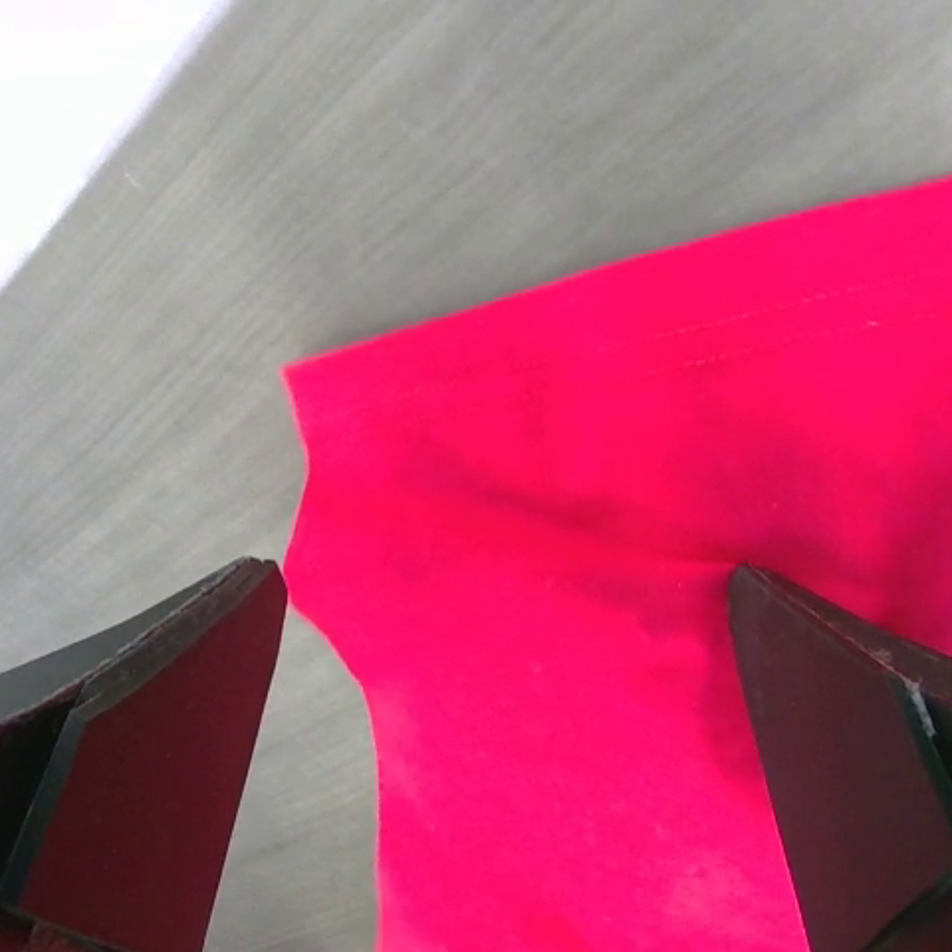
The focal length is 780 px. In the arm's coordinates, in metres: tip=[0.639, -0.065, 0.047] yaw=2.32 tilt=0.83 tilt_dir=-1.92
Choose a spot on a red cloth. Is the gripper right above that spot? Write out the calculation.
Red cloth: at (885, 401)
Where the gripper would land: (541, 556)
Offset right in the image ≈ 0.064 m
Offset up in the image ≈ 0.033 m
Image right, in the arm's axes = (cos(yaw), sin(yaw)) = (cos(2.32), sin(2.32)) = (-0.681, 0.732)
Image up, in the arm's axes = (-sin(yaw), cos(yaw)) = (-0.732, -0.681)
Move = offset right · image right + offset up · image up = 0.064 · (-0.681, 0.732) + 0.033 · (-0.732, -0.681) = (-0.068, 0.024) m
Goal = tip + move = (0.639, -0.065) + (-0.068, 0.024) = (0.571, -0.041) m
Length of the move = √((-0.068)² + 0.024²) = 0.072 m
Lined up (within 0.02 m)? 0.072 ≥ 0.02, so no
